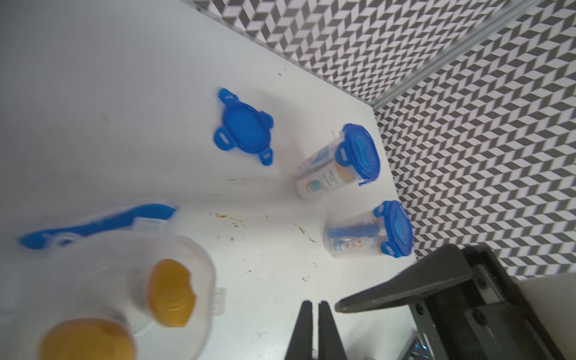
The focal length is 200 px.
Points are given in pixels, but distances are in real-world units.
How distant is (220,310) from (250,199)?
0.483 ft

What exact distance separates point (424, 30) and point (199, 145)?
656 mm

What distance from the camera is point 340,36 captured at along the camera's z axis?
0.508 meters

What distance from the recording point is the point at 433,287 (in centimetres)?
11.7

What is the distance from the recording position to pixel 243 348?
0.257 meters

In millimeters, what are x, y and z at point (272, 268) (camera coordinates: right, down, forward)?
(-51, 112, 318)

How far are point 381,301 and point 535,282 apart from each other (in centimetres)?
9.7

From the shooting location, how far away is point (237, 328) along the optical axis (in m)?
0.259

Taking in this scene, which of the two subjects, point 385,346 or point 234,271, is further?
point 385,346

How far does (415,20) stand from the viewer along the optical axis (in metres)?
0.522

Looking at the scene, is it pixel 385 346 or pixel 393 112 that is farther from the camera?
pixel 393 112

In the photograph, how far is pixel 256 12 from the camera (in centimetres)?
40.7

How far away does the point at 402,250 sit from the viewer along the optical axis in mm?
309

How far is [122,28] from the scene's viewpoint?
10.48 inches

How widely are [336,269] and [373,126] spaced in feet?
1.854

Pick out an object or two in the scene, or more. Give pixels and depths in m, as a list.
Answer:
- loose blue four-tab lid [245, 128]: 0.346 m
- blue toothbrush [93, 224]: 0.193 m

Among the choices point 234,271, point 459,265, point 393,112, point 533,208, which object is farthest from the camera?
point 393,112

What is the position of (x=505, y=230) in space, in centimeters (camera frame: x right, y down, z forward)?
(57.8, 9.9, 58.4)
